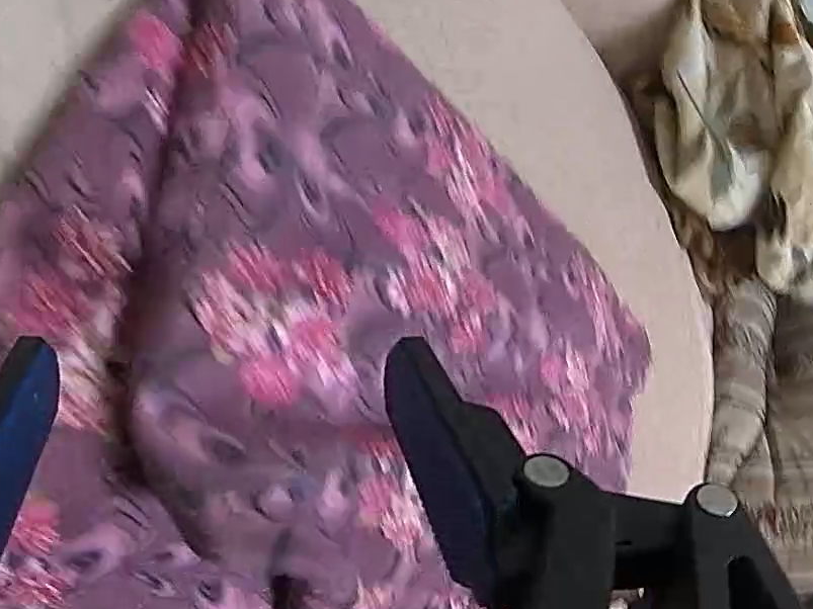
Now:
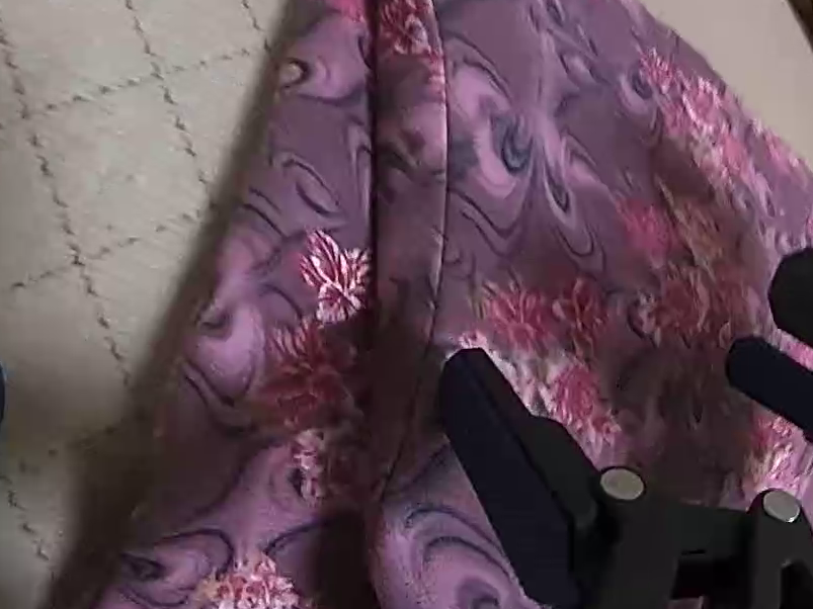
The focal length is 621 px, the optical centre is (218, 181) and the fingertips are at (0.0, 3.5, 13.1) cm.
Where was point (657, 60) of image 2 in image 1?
[439, 104]
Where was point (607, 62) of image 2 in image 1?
[391, 98]
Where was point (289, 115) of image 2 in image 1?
[72, 120]
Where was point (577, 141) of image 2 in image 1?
[338, 158]
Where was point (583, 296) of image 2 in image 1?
[329, 269]
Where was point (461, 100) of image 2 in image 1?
[238, 114]
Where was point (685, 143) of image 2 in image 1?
[443, 176]
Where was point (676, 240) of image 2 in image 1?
[428, 241]
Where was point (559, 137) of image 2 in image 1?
[321, 153]
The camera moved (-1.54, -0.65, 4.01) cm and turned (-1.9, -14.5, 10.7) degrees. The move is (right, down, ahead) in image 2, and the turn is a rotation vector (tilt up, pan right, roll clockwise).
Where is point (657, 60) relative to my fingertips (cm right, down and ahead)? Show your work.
In image 1: (439, 104)
Lens distortion: too large to triangulate
Estimated depth ≈ 18.2 cm
Right of the camera ≈ 16.0 cm
Down from the camera ≈ -4.4 cm
Offset = (right, down, depth) − fingertips = (16.0, -4.4, 18.2) − (0.0, 3.5, 13.1) = (16.0, -7.9, 5.1) cm
If I closed now, would that point be between the fingertips? no
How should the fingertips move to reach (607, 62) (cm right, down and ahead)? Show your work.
In image 1: (391, 98)
Lens distortion: too large to triangulate
Estimated depth ≈ 17.1 cm
Right of the camera ≈ 12.7 cm
Down from the camera ≈ -3.9 cm
Offset = (right, down, depth) − fingertips = (12.7, -3.9, 17.1) − (0.0, 3.5, 13.1) = (12.7, -7.4, 4.0) cm
If I closed now, would that point be between the fingertips? no
